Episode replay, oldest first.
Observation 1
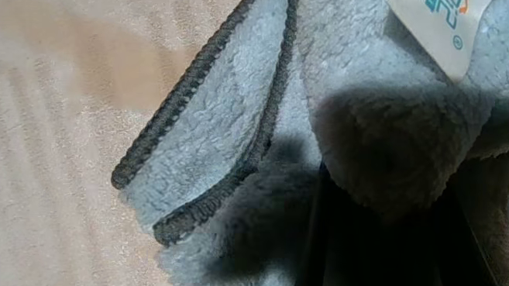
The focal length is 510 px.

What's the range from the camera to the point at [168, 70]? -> approx. 14.7cm
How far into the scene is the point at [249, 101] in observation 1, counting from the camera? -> approx. 11.2cm
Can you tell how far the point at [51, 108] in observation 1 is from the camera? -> approx. 14.9cm
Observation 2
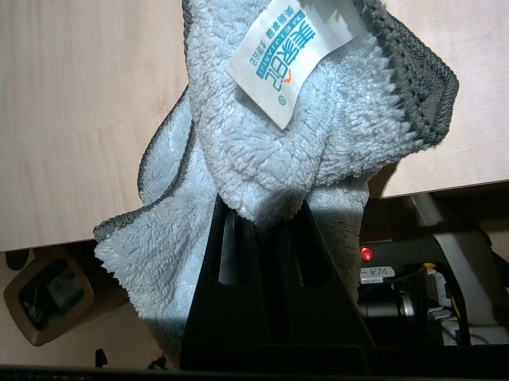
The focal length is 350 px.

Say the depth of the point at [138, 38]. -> approx. 22.1cm
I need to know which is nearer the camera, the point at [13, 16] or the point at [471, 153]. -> the point at [471, 153]
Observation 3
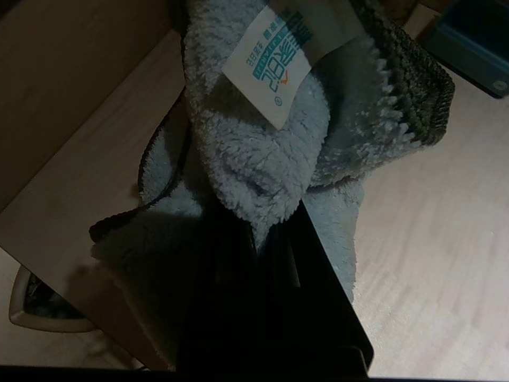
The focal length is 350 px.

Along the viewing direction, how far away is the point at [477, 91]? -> approx. 42.1cm
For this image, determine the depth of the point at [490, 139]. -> approx. 40.3cm
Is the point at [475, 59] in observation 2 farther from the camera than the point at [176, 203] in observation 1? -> yes
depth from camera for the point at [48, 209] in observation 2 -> approx. 22.6cm
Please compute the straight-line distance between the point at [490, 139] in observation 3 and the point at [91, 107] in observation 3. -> approx. 43.8cm
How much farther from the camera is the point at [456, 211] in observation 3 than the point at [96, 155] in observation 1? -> 22.6cm
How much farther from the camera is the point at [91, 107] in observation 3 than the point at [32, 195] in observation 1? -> 20.8cm
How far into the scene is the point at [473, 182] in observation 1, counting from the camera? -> approx. 11.2cm
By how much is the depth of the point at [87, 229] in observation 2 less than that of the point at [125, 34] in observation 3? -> 11.4cm
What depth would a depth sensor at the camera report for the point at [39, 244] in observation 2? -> approx. 22.6cm
